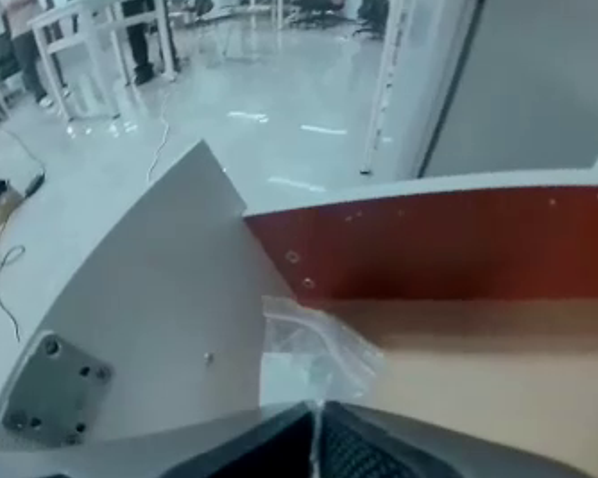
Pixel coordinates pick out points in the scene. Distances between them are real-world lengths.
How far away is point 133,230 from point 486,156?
1.704 feet

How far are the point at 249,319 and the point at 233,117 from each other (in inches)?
62.65

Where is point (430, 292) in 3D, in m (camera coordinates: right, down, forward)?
(0.089, 0.036, 0.167)

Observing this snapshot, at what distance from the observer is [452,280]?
153 mm

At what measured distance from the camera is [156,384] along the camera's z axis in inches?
4.33

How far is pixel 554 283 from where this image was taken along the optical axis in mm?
124

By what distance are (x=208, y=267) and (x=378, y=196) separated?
101 millimetres

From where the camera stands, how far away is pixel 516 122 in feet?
1.144

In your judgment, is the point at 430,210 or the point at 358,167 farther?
the point at 358,167

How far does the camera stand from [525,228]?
11.2 cm

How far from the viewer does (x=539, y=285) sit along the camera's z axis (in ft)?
0.426

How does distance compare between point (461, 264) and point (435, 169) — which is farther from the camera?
point (435, 169)

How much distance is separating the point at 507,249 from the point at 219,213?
0.553 feet

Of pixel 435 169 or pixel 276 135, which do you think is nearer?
pixel 435 169

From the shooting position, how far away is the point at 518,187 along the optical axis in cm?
10.1

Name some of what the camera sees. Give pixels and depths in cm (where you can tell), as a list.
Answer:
- open drawer [518, 239]: 11.7 cm
- clear plastic bag [303, 342]

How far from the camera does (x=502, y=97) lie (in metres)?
0.332

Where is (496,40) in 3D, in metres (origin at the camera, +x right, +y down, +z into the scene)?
(0.267, -0.288, 0.279)
